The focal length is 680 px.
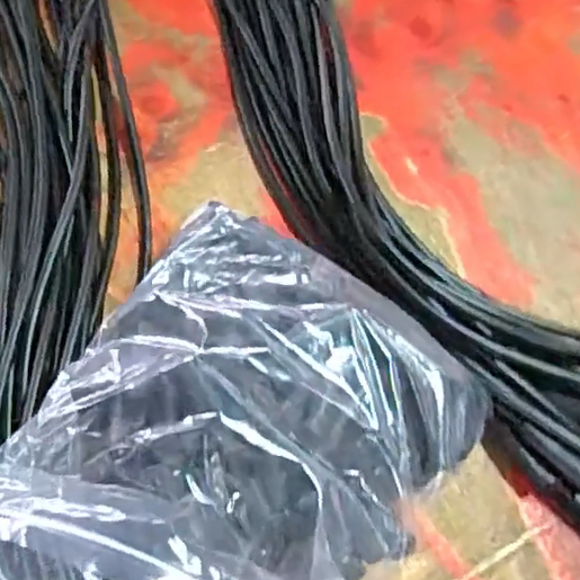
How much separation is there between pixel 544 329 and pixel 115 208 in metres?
0.365

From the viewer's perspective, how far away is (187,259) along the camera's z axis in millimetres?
490

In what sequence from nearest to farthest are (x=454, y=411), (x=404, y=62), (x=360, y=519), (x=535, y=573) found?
(x=360, y=519)
(x=454, y=411)
(x=535, y=573)
(x=404, y=62)

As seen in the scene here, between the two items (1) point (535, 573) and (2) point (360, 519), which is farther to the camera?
(1) point (535, 573)

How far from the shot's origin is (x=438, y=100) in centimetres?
67.5

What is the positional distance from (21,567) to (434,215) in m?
0.431

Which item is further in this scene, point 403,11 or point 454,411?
point 403,11

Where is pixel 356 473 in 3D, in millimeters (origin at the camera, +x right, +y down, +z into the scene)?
(39, 112, 424)

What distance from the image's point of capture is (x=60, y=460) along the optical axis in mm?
390

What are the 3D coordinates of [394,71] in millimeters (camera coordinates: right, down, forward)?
(100, -214, 685)

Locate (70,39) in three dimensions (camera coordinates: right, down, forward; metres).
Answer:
(-0.208, -0.236, 0.625)

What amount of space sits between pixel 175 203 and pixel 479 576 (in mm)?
378

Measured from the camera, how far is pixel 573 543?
0.530 m

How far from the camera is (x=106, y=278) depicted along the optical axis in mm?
551

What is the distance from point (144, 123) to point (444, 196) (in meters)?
0.281

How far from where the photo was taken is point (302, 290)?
47.8 cm

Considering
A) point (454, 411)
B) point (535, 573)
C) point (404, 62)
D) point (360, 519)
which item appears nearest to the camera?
point (360, 519)

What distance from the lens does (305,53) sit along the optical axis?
0.646 meters

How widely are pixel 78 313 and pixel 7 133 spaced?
0.202 m

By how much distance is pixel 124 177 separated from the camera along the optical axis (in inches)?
23.59

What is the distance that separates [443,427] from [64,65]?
45.8 centimetres

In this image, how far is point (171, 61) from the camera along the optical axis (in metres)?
0.648
